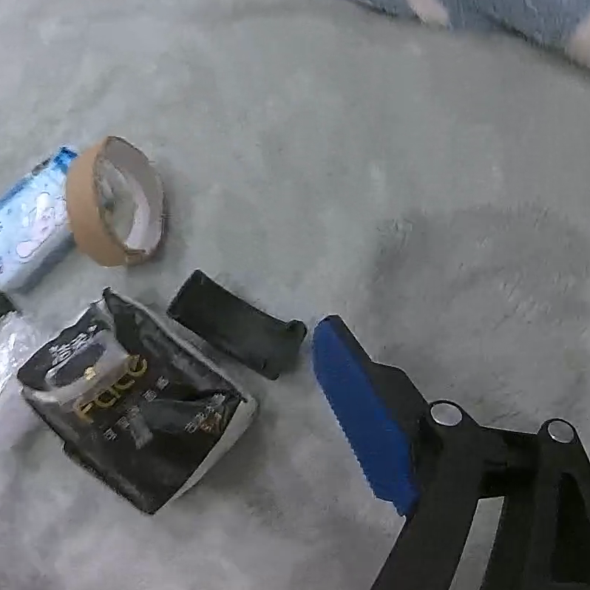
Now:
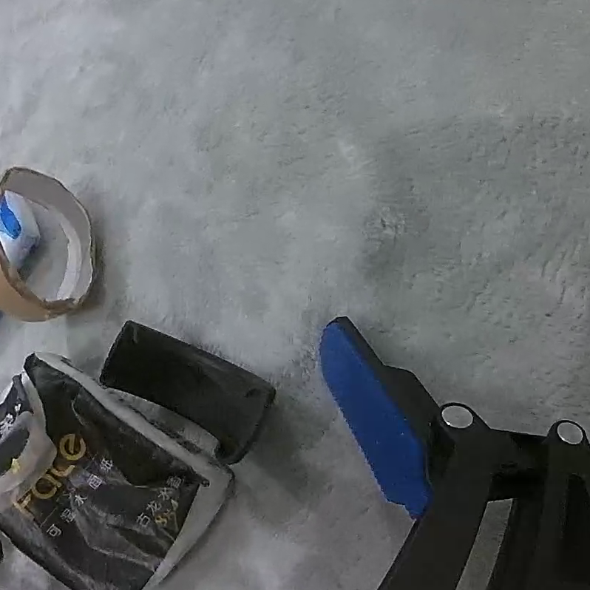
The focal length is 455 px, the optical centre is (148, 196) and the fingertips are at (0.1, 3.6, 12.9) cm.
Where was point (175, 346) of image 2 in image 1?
[234, 295]
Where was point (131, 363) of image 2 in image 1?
[194, 304]
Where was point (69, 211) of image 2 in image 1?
[145, 180]
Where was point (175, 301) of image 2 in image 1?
[228, 265]
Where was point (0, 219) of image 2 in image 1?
[99, 172]
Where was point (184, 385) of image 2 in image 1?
[232, 327]
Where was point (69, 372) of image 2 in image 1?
[139, 305]
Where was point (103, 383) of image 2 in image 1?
[169, 316]
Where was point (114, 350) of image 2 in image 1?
[182, 291]
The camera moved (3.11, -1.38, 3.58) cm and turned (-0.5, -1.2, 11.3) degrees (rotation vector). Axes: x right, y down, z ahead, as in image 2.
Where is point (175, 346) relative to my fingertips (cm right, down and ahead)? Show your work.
Match in image 1: (234, 295)
Lens distortion: small
With the camera's turn undone = (234, 295) rotated by (0.5, 1.2, -11.3) degrees = (261, 272)
Shift in x = 261 − 175 = 86 px
Pixels from centre = 261 − 148 = 113 px
Depth = (focal length × move right − pixels from centre × move ahead) / shift = (455 × 3.11 − 113 × 3.58) / 86 = (1415.05 − 404.54) / 86 = 1010.51 / 86 = 11.8 cm
Right of the camera ≈ 0.7 cm
Down from the camera ≈ 4.1 cm
Offset = (right, down, depth) − fingertips = (0.7, 4.1, 11.8) − (0.1, 3.6, 12.9) = (0.6, 0.5, -1.1) cm
Would the fingertips close on that exact spot? yes
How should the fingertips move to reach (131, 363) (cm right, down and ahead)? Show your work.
Match in image 1: (194, 304)
Lens distortion: small
With the camera's turn undone = (194, 304) rotated by (0.5, 1.2, -11.3) degrees = (223, 288)
Shift in x = 223 − 131 = 92 px
Pixels from centre = 223 − 148 = 75 px
Depth = (focal length × move right − pixels from centre × move ahead) / shift = (455 × 3.11 − 75 × 3.58) / 92 = (1415.05 − 268.5) / 92 = 1146.55 / 92 = 12.5 cm
Right of the camera ≈ -0.5 cm
Down from the camera ≈ 4.8 cm
Offset = (right, down, depth) − fingertips = (-0.5, 4.8, 12.5) − (0.1, 3.6, 12.9) = (-0.6, 1.2, -0.4) cm
Would the fingertips close on that exact spot? maybe
